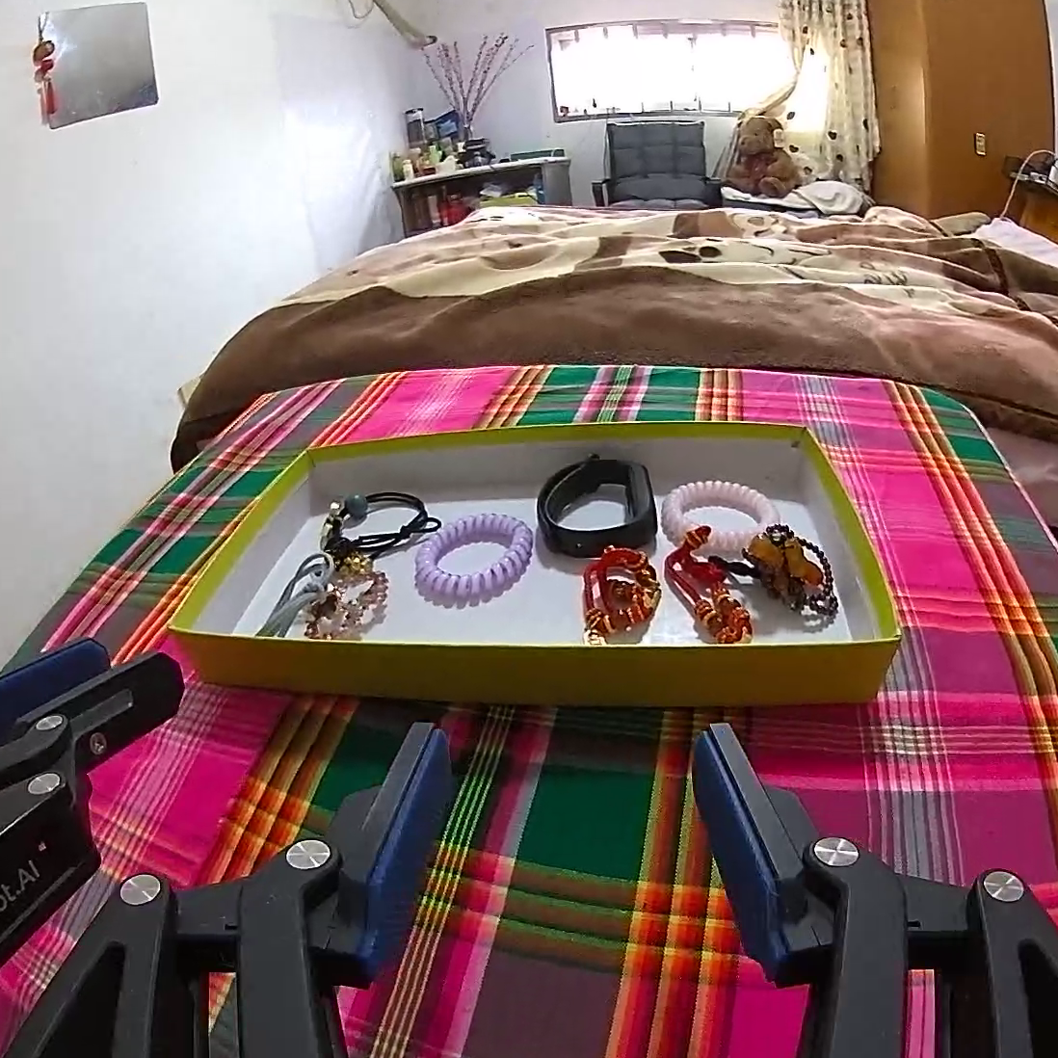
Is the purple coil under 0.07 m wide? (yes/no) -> Yes
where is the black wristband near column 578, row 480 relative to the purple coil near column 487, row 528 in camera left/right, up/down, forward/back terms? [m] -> 0.044 m to the right; 0.026 m up; 0.014 m forward
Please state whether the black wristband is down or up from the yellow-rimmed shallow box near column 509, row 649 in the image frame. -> Up
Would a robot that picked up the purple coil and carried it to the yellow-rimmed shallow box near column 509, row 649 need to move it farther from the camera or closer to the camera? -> Closer
